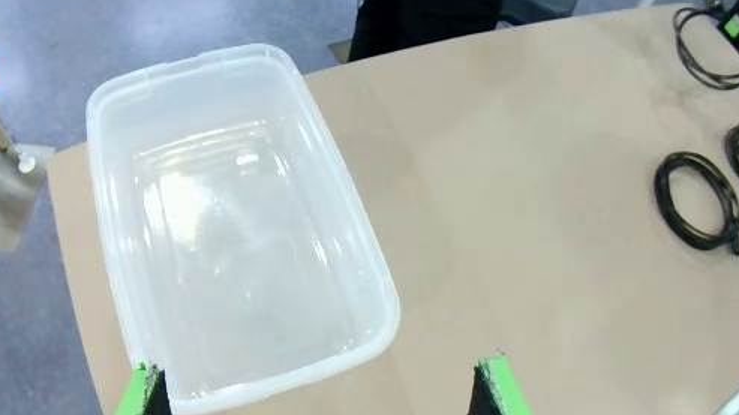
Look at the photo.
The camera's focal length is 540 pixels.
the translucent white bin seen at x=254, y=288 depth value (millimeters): 527
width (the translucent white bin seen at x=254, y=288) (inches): 8.4
